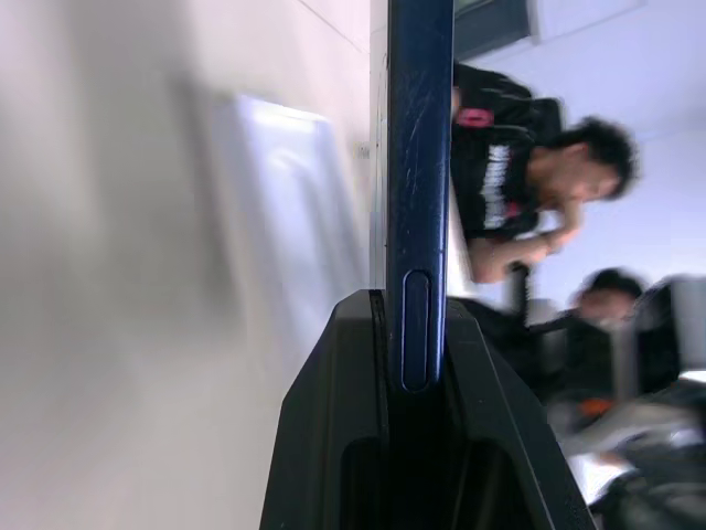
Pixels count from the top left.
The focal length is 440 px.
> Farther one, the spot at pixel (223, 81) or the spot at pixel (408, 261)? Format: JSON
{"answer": "spot at pixel (223, 81)"}
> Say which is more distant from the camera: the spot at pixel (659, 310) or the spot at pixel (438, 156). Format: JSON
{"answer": "spot at pixel (659, 310)"}
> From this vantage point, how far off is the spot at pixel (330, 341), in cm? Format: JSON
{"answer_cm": 7.4}
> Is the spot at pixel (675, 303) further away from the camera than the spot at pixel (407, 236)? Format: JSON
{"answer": true}
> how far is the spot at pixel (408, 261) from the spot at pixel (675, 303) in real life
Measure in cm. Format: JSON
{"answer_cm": 17.3}
